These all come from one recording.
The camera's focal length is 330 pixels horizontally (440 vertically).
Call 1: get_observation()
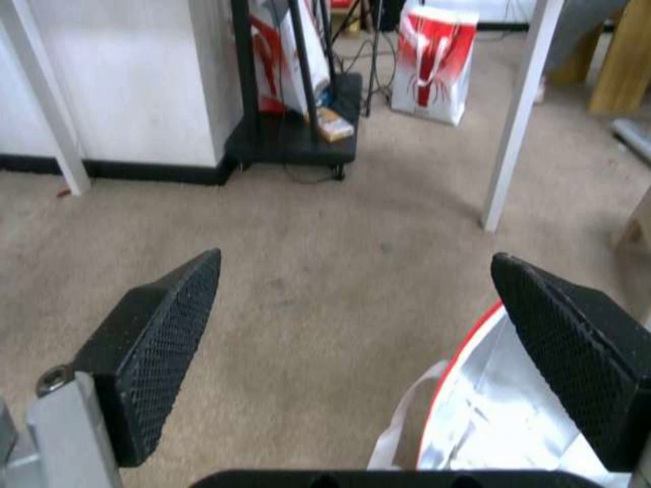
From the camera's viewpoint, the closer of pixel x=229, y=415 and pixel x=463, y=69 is pixel x=229, y=415.
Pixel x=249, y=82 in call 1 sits 97.6 cm from the camera.
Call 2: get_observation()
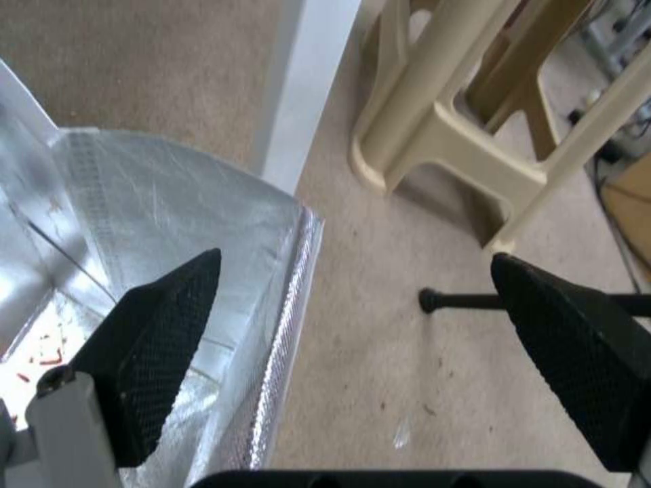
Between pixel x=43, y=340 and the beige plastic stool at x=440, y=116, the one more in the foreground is pixel x=43, y=340.
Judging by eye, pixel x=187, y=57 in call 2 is 52.5 cm from the camera.
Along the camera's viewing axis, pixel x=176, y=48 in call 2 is 52.7 cm out.
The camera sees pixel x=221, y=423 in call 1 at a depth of 52.7 cm.
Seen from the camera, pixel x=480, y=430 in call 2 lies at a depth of 43.0 cm.
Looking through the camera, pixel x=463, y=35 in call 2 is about 39.0 cm away.
